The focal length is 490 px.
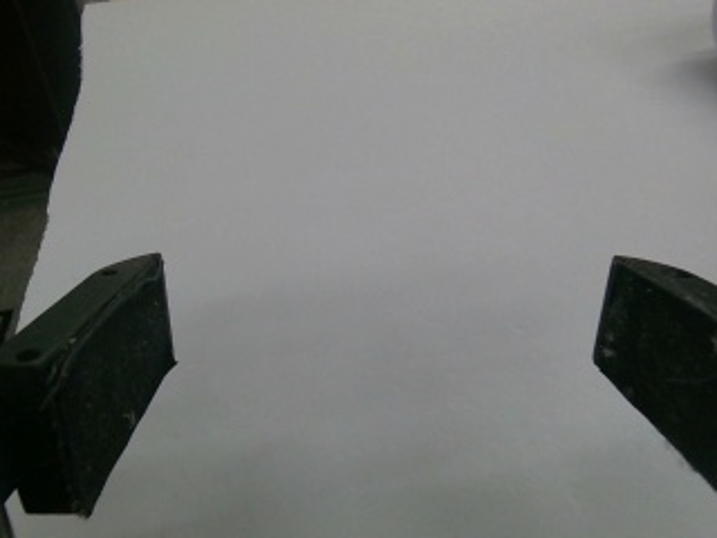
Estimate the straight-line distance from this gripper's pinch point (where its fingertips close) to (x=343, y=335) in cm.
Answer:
5.4

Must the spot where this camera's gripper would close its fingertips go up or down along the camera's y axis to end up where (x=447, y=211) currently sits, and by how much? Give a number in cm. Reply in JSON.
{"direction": "up", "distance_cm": 3.1}

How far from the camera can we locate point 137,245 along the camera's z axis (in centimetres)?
19.5

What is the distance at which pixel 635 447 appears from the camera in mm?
138

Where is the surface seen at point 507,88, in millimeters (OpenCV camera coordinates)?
(81, -99, 271)

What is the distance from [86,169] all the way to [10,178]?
1.341 m

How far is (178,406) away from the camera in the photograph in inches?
5.80

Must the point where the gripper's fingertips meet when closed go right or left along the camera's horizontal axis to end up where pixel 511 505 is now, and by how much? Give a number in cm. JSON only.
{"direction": "right", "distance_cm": 3.6}

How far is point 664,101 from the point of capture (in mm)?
260

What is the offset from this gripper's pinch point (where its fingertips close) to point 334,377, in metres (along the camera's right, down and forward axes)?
(-0.011, 0.027, 0.040)

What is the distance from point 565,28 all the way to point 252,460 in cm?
32.5

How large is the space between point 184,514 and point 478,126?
0.211 metres

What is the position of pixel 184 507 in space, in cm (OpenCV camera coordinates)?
(-4.7, 6.4, 12.8)

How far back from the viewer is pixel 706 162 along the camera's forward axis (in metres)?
0.224

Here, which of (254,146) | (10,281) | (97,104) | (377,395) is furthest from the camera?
(10,281)

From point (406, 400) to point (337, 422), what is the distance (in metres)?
0.022

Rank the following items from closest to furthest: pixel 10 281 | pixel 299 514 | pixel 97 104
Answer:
1. pixel 299 514
2. pixel 97 104
3. pixel 10 281

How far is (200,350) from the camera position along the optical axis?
0.161 meters

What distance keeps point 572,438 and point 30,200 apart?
152.5cm

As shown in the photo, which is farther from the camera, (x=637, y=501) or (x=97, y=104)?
(x=97, y=104)

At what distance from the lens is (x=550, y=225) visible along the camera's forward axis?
7.82 inches

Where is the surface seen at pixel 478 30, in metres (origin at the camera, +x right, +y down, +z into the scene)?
(0.078, -0.157, 0.323)

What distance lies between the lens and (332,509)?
0.419ft

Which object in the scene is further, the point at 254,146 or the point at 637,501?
the point at 254,146

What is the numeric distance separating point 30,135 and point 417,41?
3.842ft

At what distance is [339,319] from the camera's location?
6.66 inches

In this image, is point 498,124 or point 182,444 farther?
point 498,124
